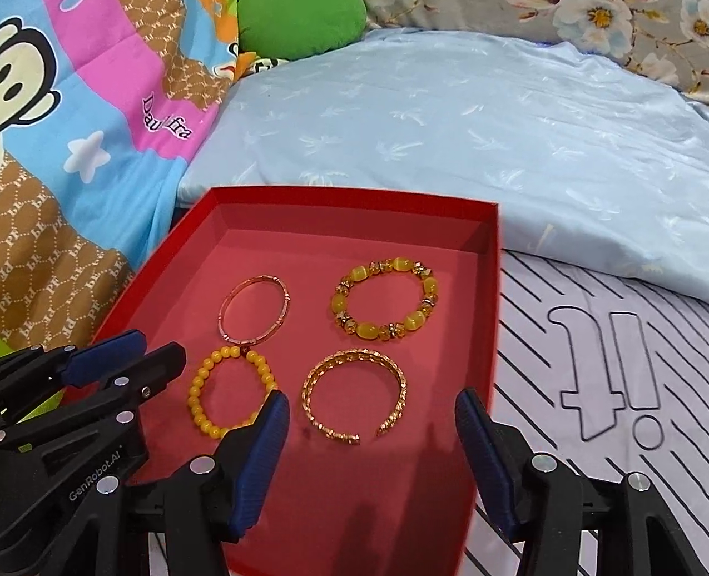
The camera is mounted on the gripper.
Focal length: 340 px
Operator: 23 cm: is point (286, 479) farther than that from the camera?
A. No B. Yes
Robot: A
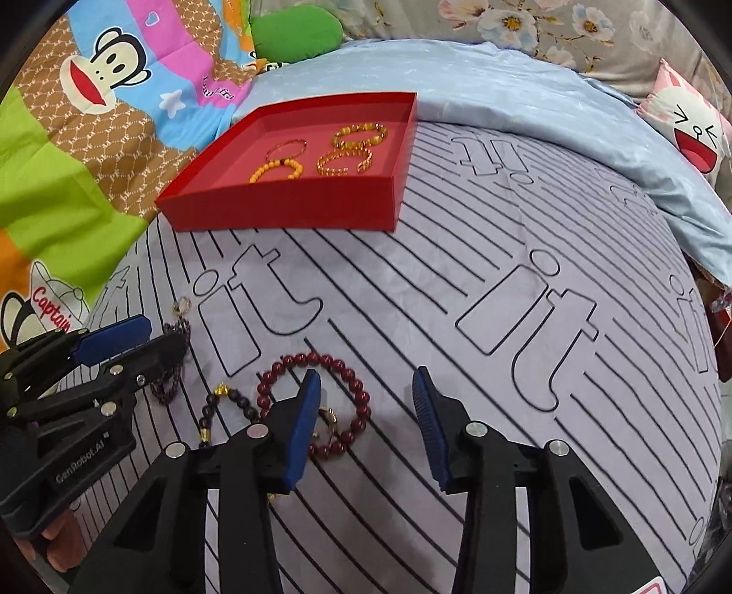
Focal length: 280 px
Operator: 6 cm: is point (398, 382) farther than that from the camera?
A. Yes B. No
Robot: A
